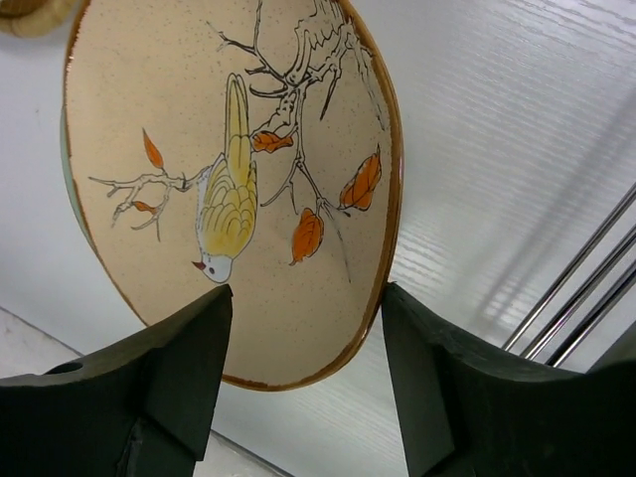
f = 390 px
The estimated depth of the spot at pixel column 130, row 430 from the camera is 0.070 metres.
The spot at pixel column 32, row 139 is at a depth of 0.254 metres.
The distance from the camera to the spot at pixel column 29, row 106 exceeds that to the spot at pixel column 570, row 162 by 0.078 metres.
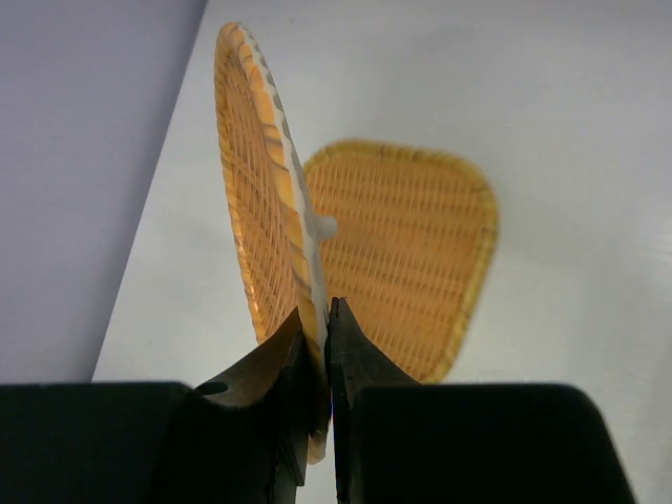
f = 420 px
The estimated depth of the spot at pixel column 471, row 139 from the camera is 0.325 metres.
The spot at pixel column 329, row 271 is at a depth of 0.349 metres.
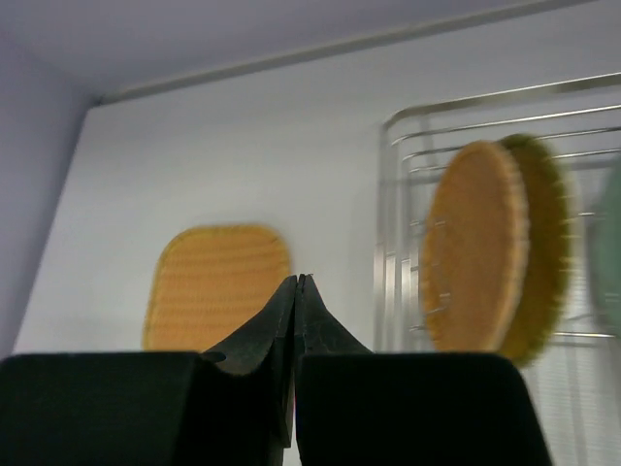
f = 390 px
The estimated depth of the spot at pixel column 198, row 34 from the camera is 0.587 metres.
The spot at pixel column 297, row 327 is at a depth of 0.093 metres.
